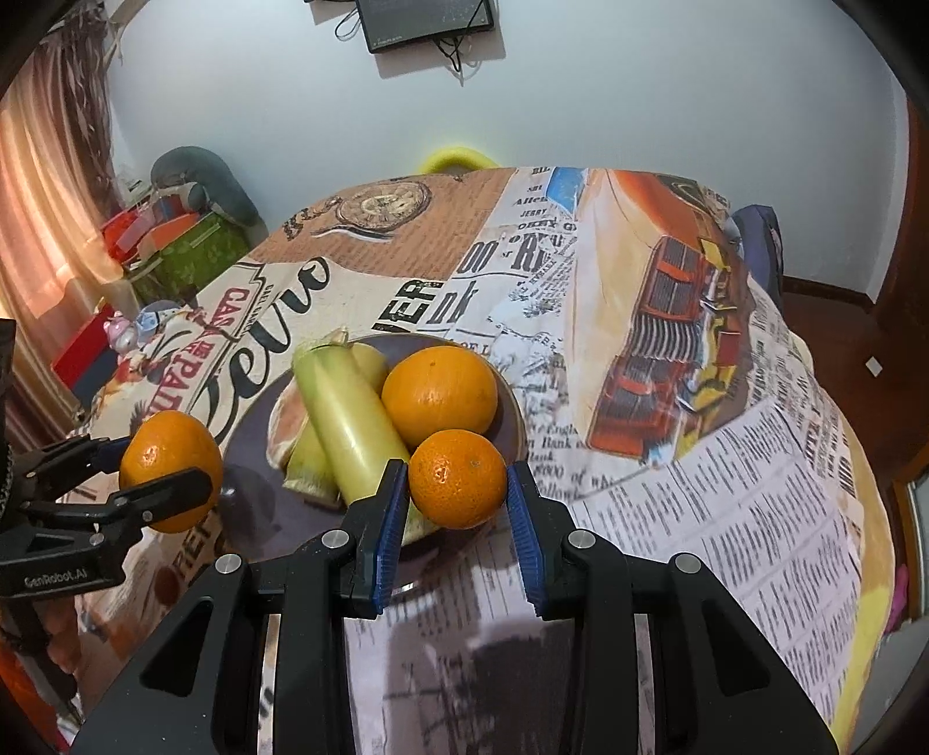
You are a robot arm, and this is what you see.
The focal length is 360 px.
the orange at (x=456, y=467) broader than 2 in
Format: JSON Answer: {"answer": false}
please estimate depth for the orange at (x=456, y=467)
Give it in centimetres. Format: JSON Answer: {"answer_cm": 10.5}
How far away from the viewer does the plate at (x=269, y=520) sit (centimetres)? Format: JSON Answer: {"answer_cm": 18.0}
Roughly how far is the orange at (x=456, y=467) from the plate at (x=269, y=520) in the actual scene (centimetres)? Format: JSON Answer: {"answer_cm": 14.4}
